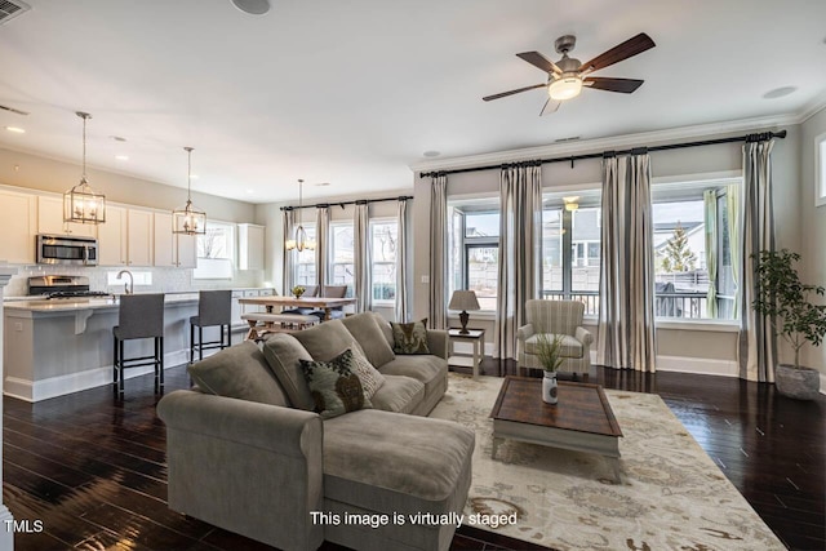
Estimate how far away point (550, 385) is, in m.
2.646
